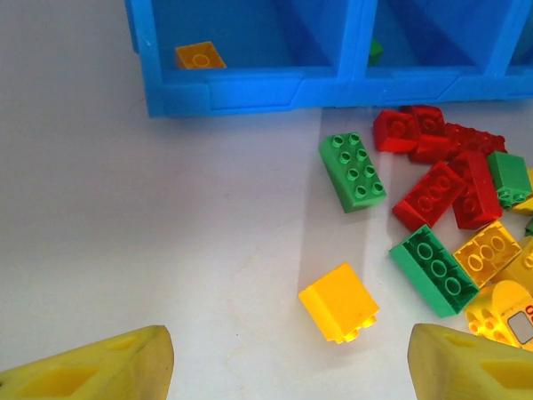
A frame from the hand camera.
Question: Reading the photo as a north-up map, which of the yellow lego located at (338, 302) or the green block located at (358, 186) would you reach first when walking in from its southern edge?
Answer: the yellow lego

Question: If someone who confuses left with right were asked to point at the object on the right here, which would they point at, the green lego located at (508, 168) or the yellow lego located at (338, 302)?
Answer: the yellow lego

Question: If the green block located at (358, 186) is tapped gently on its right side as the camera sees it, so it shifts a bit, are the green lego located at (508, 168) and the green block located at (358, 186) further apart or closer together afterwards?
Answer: further apart

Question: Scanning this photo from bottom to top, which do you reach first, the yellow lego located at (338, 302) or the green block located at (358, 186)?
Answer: the yellow lego

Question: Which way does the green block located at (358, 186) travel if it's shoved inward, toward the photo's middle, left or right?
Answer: left

